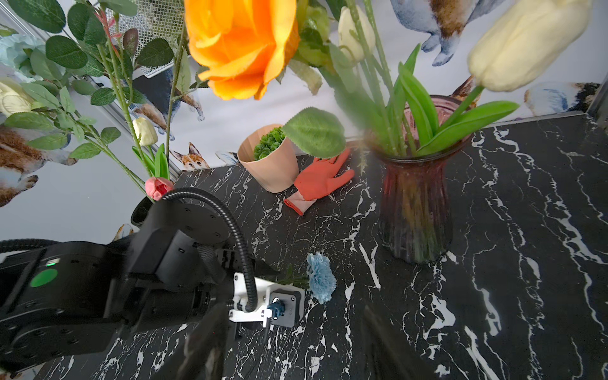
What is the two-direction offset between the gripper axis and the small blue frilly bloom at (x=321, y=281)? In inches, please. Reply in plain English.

Aligning the claw with the small blue frilly bloom at (x=321, y=281) in the gripper's frame takes 1.5 in to the right and 6.9 in down.

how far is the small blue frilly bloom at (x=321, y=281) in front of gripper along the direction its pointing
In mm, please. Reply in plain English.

Depth-wise, along the approach, the small blue frilly bloom at (x=321, y=281) lies in front of the fingers by 175 mm.

